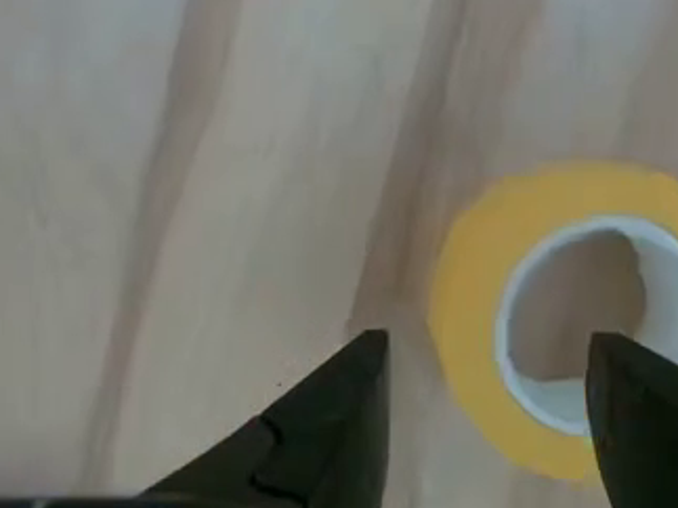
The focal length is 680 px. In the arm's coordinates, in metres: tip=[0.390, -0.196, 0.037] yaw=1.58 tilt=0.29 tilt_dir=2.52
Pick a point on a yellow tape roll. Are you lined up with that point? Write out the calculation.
Yellow tape roll: at (563, 204)
Where the gripper would land: (458, 326)
Error right in the picture ≈ 0.018 m
Error up in the picture ≈ 0.023 m
Picture right, in the arm's axes = (cos(yaw), sin(yaw)) = (cos(1.58), sin(1.58)) = (-0.009, 1.000)
Picture up, in the arm's axes = (-sin(yaw), cos(yaw)) = (-1.000, -0.009)
Move = error right × picture right + error up × picture up = 0.018 × (-0.009, 1.000) + 0.023 × (-1.000, -0.009) = (-0.023, 0.018) m
New position = tip + move = (0.390, -0.196) + (-0.023, 0.018) = (0.367, -0.178) m
Length of the move = √((-0.023)² + 0.018²) = 0.029 m
Lined up (within 0.02 m)? 0.029 ≥ 0.02, so no
